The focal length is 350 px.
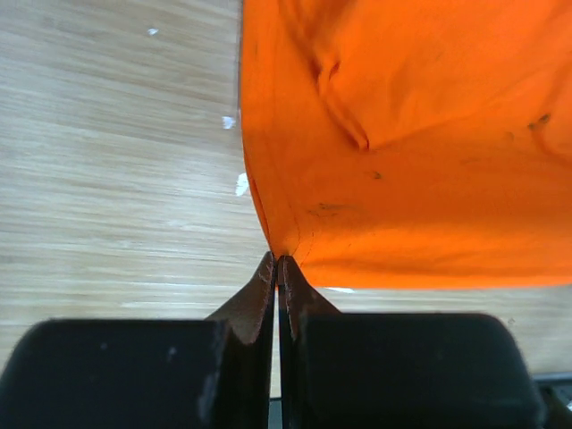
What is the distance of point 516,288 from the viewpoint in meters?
0.374

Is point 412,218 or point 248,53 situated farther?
point 412,218

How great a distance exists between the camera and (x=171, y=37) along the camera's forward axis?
17.9 centimetres

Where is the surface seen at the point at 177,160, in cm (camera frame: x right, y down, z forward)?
(-6.6, -3.4, 21.0)

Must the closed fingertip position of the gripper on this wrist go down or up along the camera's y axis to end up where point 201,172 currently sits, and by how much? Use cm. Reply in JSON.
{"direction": "up", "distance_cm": 4.6}

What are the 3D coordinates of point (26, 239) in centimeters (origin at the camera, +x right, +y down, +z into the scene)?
(-15.6, 1.4, 20.7)

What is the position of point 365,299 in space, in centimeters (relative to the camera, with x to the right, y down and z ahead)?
(7.0, 7.5, 31.5)

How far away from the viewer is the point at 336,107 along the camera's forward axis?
189 mm

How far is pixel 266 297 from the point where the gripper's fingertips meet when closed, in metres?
0.054

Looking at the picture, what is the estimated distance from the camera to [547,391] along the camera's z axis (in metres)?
0.497

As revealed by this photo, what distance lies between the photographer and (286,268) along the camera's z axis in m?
0.122

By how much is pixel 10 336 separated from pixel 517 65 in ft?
1.210

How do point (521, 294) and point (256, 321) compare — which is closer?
point (256, 321)

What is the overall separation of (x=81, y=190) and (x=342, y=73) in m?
0.162

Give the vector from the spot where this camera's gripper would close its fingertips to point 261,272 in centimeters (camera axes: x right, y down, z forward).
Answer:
(-0.5, 0.1, -3.0)

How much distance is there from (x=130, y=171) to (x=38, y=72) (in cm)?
6.4

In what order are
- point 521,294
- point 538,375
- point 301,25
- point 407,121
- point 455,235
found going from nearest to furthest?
point 301,25 < point 407,121 < point 455,235 < point 521,294 < point 538,375

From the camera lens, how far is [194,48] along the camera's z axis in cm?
18.5

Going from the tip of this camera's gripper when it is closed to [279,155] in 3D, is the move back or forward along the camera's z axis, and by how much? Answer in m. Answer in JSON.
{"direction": "forward", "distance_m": 0.039}

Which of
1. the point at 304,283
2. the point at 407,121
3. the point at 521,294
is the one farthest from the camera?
the point at 521,294

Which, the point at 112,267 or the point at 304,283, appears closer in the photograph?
the point at 304,283

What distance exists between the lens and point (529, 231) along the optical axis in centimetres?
24.1

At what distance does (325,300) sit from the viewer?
0.305ft

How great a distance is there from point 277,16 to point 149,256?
0.548 feet

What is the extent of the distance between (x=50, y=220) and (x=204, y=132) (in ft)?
0.344

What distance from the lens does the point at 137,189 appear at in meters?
0.212

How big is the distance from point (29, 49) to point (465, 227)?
260 millimetres
